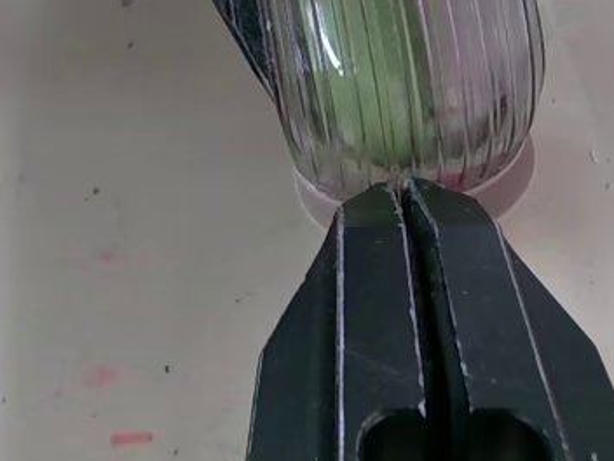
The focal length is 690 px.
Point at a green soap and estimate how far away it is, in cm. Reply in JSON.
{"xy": [358, 34], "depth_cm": 11.1}
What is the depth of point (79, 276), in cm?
19.9
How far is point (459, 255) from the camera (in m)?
0.07
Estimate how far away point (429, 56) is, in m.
0.11
